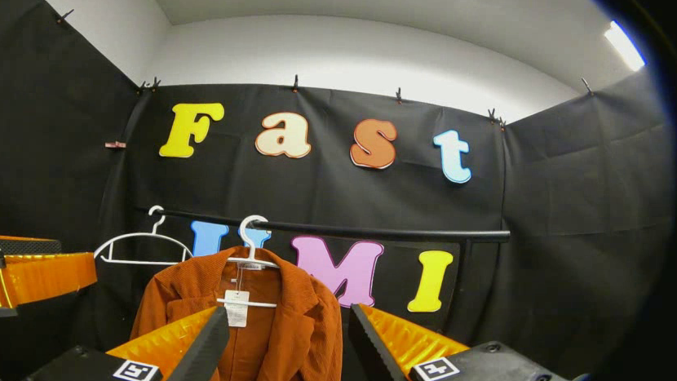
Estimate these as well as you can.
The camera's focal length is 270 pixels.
If you measured straight from pixel x=325, y=137 to pixel x=141, y=329 with a ruler, what would you get, in centimetres? I'd say 97.0 cm.
Camera distance of pixel x=351, y=154, in centimetres? It's roughly 104.5 cm from the lens.
What's the length of the vector from pixel x=227, y=58 to pixel x=454, y=135, in centimetres? I get 161.6 cm.
Measure the straight-line distance from pixel x=351, y=154 to pixel x=396, y=84. I need it in centimetres. 92.3 cm
Could you estimate how far pixel x=325, y=137 is from the camera, in centimetres? Somewhere near 105.6 cm.
